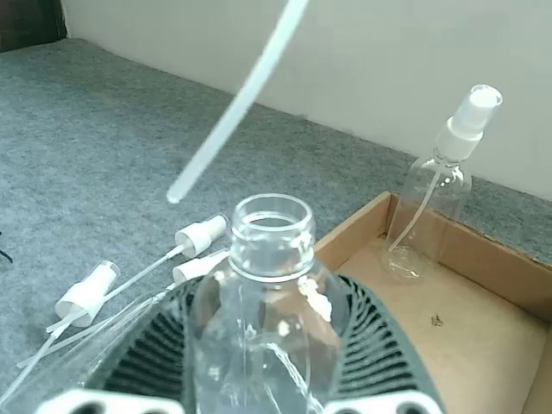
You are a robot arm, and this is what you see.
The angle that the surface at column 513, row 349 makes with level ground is 1 deg.
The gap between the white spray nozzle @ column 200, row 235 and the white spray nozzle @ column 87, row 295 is 43 millimeters.
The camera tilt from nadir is 52 deg.
